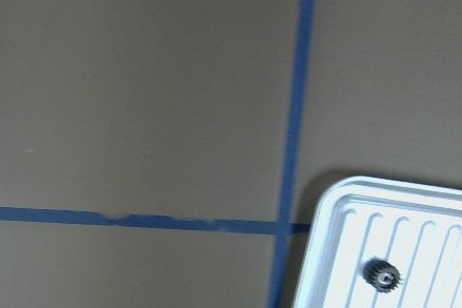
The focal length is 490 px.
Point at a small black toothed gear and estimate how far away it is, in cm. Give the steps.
Location: (381, 274)
Endpoints: (367, 262), (394, 286)
Size in the image = √((394 − 367)² + (286 − 262)²) = 36 px
Real size ≈ 2.5 cm
Depth = focal length × real size / size in the image = 490 × 2.5 / 36 = 34.0 cm
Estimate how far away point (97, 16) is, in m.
0.326
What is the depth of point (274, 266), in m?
0.367
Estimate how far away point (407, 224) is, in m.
0.358
